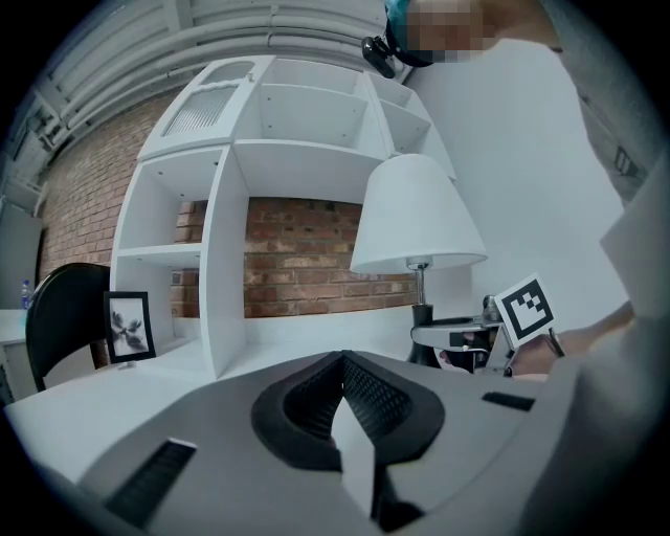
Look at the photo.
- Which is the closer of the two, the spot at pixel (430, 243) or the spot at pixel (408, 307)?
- The spot at pixel (430, 243).
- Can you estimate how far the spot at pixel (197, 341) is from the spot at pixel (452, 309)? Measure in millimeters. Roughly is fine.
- Around 856 millimeters.
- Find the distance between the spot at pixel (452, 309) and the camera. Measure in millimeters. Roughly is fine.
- Around 487 millimeters.
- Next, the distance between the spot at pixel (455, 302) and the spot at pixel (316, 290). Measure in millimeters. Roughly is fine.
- Around 509 millimeters.
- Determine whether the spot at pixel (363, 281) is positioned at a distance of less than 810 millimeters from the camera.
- Yes.
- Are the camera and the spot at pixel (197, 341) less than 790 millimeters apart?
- Yes.
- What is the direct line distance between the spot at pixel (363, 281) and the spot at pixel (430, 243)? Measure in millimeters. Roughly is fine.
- Around 490 millimeters.
